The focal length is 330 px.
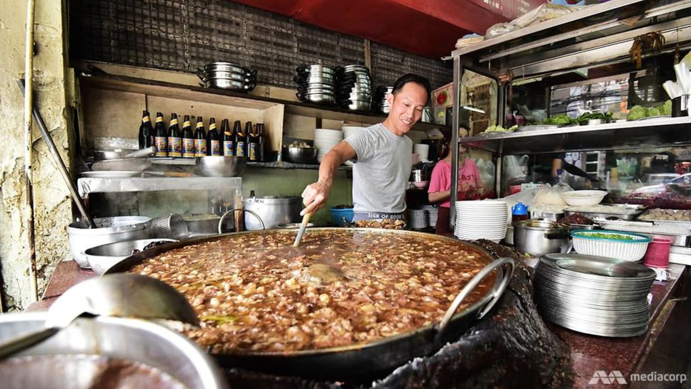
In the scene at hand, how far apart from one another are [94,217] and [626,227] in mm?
4552

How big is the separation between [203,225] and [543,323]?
262cm

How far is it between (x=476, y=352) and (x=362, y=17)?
14.3ft

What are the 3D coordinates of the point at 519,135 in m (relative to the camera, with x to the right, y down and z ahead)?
(1.55, -0.53, 2.90)

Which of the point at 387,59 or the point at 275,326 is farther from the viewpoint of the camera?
the point at 387,59

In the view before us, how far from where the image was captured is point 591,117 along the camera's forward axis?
278 cm

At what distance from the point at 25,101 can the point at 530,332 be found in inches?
134

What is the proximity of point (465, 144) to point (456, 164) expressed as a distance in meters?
0.23

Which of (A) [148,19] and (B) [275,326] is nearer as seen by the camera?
(B) [275,326]

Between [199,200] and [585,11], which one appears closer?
[585,11]

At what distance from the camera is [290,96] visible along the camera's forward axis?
4.35 metres

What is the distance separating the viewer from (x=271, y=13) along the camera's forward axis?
4.10 m

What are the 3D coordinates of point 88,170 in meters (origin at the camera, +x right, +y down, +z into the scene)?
(-2.15, -0.20, 2.73)

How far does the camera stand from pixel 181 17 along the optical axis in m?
3.57

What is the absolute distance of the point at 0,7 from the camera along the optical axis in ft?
7.65

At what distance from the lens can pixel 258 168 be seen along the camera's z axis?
422cm

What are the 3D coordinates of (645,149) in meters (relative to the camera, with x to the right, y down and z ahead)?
(3.05, -0.46, 3.31)

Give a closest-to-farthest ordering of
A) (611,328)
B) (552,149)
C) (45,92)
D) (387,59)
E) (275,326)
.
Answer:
1. (275,326)
2. (611,328)
3. (45,92)
4. (552,149)
5. (387,59)

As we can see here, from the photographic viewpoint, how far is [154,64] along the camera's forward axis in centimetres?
344

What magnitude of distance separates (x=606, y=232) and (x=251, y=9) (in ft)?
13.8

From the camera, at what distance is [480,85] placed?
11.7 feet

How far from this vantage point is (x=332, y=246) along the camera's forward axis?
1824mm

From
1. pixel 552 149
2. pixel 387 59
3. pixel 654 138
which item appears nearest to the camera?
pixel 654 138
